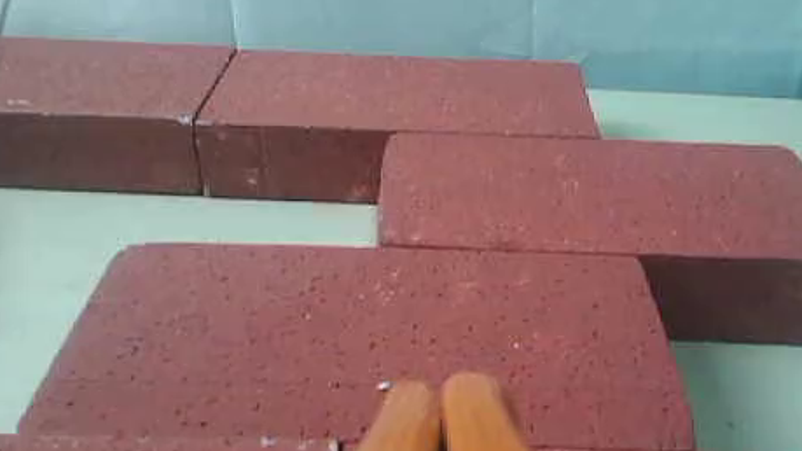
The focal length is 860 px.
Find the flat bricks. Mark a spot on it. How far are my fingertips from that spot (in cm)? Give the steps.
Where the fingertips would meet: at (446, 442), depth ≈ 12.0 cm
Flat bricks: at (367, 331), depth ≈ 34.7 cm
Ahead = object depth - fingertip depth = 34.7 - 12.0 = 22.7 cm
Right of the fingertips ≈ -3.3 cm
Down from the fingertips ≈ 1.5 cm
Total distance = √(ahead² + right² + down²) = √(22.7² + (-3.3)² + 1.5²) = 23.0 cm
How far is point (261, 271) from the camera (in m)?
0.379
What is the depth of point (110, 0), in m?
0.715
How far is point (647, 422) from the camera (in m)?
0.312
